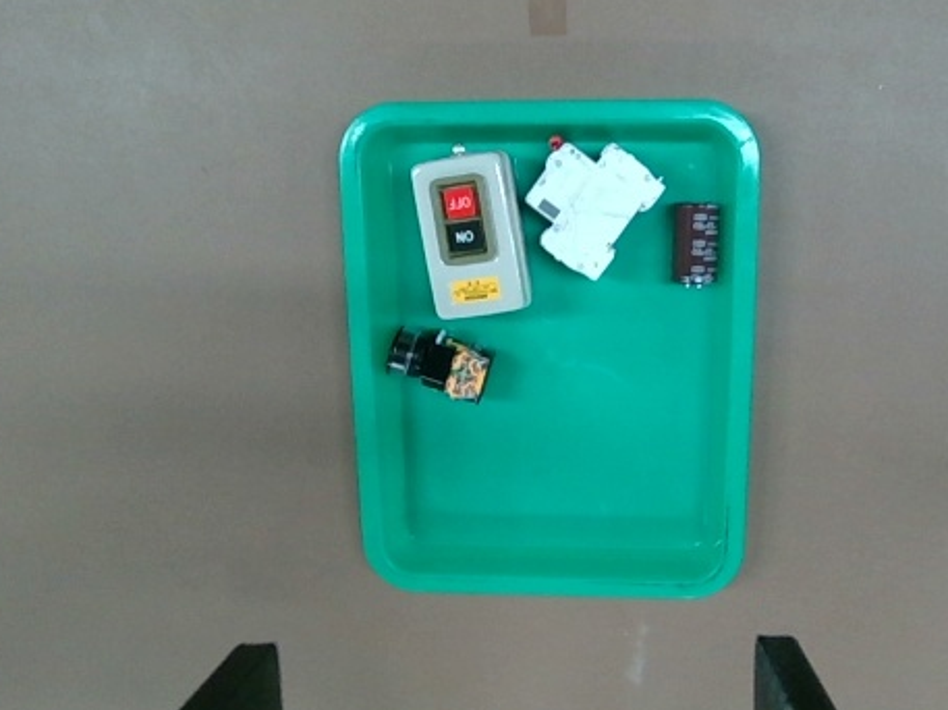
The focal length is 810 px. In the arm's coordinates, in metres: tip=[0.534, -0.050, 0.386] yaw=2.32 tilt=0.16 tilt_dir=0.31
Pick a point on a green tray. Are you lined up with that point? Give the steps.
Green tray: pixel (592, 478)
Spot straight below the gripper: (596, 310)
Gap right in the image ≈ -0.004 m
Gap up in the image ≈ -0.120 m
Image right, in the arm's axes = (cos(yaw), sin(yaw)) = (cos(2.32), sin(2.32)) = (-0.681, 0.732)
Image up, in the arm's axes = (-sin(yaw), cos(yaw)) = (-0.732, -0.681)
Move = gap right · image right + gap up · image up = -0.004 · (-0.681, 0.732) + (-0.120) · (-0.732, -0.681) = (0.091, 0.079) m
Target = tip + move = (0.534, -0.050) + (0.091, 0.079) = (0.625, 0.029) m
Length of the move = √(0.091² + 0.079²) = 0.121 m
Lined up (within 0.02 m)? 0.121 ≥ 0.02, so no
